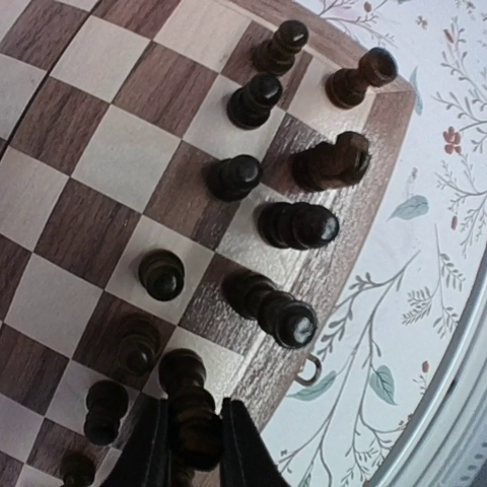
> how far the chequered wooden board at pixel (88, 122) from gripper fingers
Report lengths in cm. Just the number.
10.4
